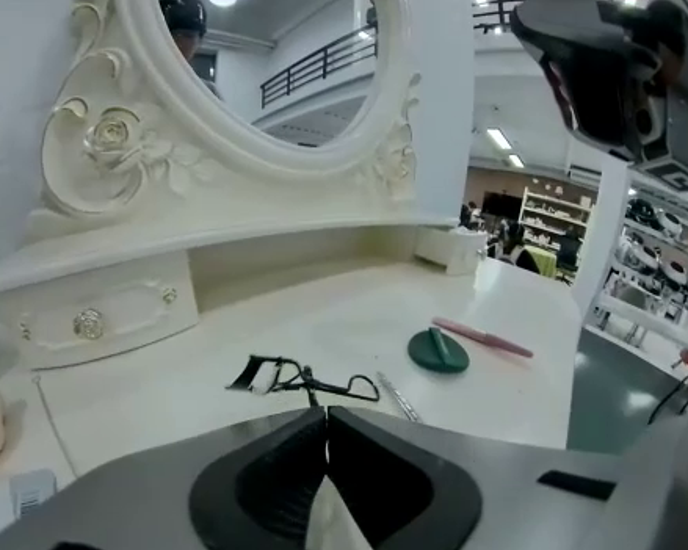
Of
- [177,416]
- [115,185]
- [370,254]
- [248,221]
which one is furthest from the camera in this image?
[370,254]

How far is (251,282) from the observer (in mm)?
308

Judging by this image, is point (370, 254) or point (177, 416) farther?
point (370, 254)

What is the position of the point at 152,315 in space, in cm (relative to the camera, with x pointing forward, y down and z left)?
(16.3, 3.3, 16.2)

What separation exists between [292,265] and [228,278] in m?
0.108

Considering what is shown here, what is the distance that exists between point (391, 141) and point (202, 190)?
39.0cm

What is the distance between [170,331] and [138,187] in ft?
0.561

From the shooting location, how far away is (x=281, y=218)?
0.357 metres

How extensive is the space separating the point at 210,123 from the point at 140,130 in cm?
8.2

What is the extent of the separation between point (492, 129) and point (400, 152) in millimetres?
4451

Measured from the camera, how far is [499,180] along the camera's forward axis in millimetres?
4784

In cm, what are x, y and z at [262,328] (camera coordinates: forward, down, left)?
(21.3, 5.1, 7.7)

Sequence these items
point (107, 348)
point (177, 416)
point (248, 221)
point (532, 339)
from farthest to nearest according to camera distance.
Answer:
point (248, 221)
point (532, 339)
point (107, 348)
point (177, 416)

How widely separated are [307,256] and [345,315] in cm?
17.7

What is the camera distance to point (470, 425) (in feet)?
0.430

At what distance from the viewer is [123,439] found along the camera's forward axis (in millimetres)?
84

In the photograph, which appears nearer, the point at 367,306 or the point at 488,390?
the point at 488,390

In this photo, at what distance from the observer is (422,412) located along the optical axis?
14.0 centimetres

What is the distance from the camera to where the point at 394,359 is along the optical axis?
19.1 centimetres

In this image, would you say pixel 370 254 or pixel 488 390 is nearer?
pixel 488 390

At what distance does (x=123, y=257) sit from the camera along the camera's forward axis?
0.416 ft

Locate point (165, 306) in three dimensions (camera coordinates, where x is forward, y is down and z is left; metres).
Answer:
(0.171, 0.026, 0.154)

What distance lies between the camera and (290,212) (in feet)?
1.201
